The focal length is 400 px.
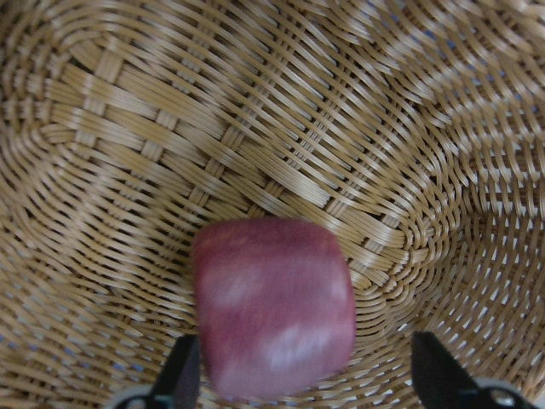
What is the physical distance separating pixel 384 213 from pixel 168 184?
0.118 metres

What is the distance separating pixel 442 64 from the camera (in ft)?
0.595

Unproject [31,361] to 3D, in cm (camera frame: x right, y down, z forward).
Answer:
(-10.8, 7.0, 17.5)

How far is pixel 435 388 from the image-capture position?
0.134 metres

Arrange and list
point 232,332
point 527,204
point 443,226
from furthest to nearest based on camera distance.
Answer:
point 443,226 > point 527,204 > point 232,332

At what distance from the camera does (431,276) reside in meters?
0.244

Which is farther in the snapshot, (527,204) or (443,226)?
(443,226)

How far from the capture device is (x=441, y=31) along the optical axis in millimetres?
166

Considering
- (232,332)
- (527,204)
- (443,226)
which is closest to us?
(232,332)

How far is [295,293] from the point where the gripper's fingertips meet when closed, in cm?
2.1

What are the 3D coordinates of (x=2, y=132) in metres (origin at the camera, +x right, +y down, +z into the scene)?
(-0.119, -0.032, 0.173)

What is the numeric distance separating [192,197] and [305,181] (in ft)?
0.190

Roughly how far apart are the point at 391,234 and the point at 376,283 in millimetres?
33

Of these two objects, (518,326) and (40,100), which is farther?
(518,326)

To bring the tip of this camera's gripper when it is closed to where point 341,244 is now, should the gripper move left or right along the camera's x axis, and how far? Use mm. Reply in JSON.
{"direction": "right", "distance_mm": 26}

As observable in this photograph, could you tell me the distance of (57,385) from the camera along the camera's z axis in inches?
6.95

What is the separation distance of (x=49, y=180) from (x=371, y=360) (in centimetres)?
20.9

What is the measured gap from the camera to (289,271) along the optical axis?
0.169 meters

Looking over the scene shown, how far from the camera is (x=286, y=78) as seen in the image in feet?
0.622

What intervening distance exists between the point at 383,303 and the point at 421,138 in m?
0.102

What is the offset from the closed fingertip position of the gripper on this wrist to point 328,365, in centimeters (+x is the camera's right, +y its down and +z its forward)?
(1.2, 1.2, 1.2)

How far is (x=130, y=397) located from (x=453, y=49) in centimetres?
18.1

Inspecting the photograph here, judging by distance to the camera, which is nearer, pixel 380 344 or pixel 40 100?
pixel 40 100

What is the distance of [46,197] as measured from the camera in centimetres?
18.6

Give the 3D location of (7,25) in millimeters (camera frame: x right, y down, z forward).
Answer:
(-110, -74, 161)

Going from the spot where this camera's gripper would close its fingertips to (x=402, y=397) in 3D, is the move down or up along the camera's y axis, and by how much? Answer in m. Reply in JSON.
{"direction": "down", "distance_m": 0.055}

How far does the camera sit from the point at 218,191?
0.653 ft
